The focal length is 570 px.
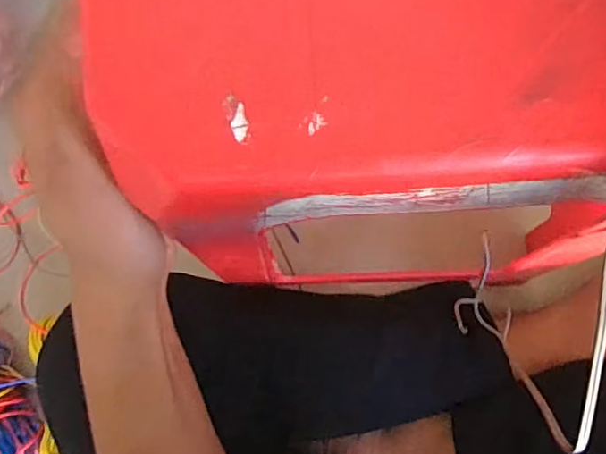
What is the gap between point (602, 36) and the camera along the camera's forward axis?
173 mm

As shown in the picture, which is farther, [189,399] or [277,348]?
[277,348]

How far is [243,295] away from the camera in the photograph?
1.504ft

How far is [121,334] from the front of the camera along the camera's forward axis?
274mm

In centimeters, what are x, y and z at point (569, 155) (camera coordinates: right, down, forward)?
(8.2, -2.1, 17.7)

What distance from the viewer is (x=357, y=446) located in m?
0.516

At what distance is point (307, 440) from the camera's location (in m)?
0.493

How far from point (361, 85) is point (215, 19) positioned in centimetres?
5.0

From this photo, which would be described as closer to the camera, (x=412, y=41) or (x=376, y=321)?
(x=412, y=41)

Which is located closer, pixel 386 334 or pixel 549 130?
pixel 549 130

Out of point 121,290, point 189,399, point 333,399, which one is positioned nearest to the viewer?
point 121,290

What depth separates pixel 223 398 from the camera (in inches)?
17.76

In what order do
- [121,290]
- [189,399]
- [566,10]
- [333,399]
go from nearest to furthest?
1. [566,10]
2. [121,290]
3. [189,399]
4. [333,399]

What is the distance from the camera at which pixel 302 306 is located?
1.582ft

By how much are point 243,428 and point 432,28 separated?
371 millimetres

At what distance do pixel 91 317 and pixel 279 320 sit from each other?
0.220 metres

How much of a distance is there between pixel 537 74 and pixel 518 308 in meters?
0.457

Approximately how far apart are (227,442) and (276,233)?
22.8cm

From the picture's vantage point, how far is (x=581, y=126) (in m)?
0.175

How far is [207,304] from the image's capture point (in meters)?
0.447

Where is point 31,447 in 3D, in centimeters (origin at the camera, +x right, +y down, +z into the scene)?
(-27.0, 22.0, 55.7)

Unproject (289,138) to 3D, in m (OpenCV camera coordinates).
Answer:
(-0.004, -0.027, 0.178)

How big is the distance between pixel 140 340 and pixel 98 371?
0.026 meters
